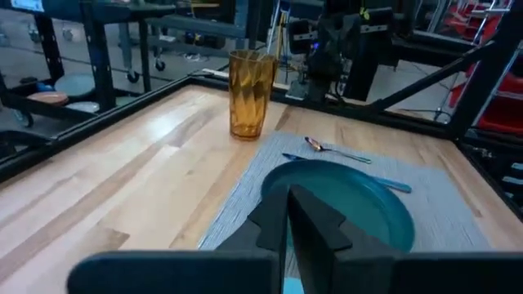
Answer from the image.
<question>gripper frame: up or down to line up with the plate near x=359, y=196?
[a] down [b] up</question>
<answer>[a]</answer>
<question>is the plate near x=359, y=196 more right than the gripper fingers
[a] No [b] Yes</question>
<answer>[b]</answer>
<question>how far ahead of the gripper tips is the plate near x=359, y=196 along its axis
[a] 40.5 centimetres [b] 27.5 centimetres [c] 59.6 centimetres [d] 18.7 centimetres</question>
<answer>[b]</answer>
